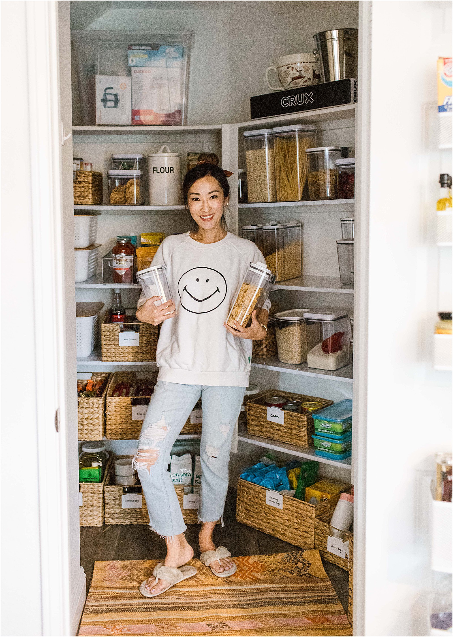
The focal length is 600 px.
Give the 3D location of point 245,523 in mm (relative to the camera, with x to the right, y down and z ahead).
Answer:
(95, 1030, 3033)

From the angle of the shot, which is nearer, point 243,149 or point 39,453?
point 39,453

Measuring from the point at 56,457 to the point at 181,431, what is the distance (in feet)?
4.81

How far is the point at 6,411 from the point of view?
1633 mm

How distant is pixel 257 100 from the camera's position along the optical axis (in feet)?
9.36

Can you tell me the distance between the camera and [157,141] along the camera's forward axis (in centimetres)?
327

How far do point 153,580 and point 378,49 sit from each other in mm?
2132

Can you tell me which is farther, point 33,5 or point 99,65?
point 99,65

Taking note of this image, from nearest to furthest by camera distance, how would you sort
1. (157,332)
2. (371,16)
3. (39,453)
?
(371,16) → (39,453) → (157,332)

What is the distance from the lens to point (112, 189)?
3.02 metres

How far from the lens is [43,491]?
65.4 inches

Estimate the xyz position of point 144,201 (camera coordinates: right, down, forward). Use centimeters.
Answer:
(-42, -60, 308)

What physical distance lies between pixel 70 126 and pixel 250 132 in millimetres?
945

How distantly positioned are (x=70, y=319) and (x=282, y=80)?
1.54 meters

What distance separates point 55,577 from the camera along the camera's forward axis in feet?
5.57

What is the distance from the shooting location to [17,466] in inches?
65.0

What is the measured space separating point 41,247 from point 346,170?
151 centimetres

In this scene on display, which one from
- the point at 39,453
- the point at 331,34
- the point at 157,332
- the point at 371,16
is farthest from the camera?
the point at 157,332

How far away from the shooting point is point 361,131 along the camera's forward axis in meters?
1.48

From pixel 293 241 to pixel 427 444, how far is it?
5.57 feet

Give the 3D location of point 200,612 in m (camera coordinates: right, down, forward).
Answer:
(-0.10, 1.13, 2.32)

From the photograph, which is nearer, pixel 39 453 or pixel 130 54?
pixel 39 453

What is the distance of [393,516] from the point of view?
4.83 ft
